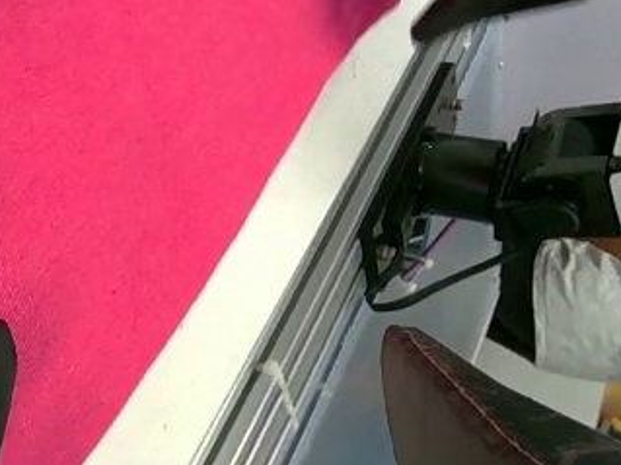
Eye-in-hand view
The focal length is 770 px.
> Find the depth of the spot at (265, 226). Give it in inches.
14.9 in
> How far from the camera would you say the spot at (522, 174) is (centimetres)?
53.4 cm
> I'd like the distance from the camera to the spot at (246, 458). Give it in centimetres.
41.3 cm
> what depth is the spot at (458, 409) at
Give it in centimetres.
10.3 cm
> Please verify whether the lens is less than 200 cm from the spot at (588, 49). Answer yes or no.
yes
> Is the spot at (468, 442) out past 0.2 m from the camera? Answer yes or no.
no
